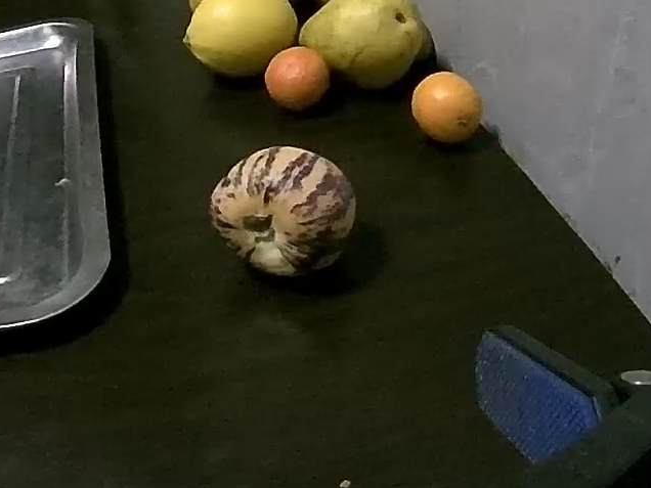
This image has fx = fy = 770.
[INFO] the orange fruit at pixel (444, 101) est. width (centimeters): 3.6
